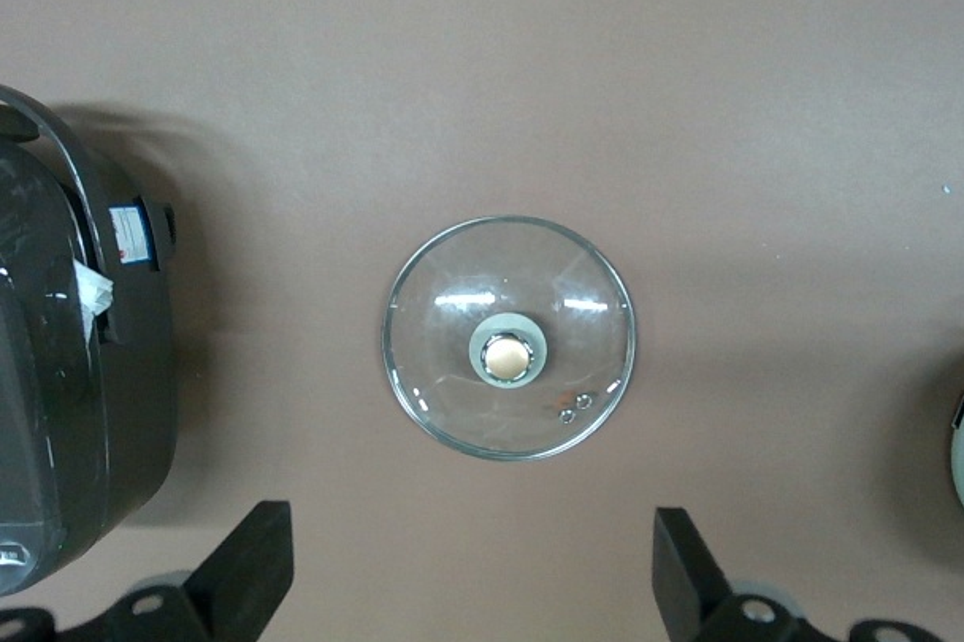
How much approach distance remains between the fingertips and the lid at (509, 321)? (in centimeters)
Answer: 39.0 cm
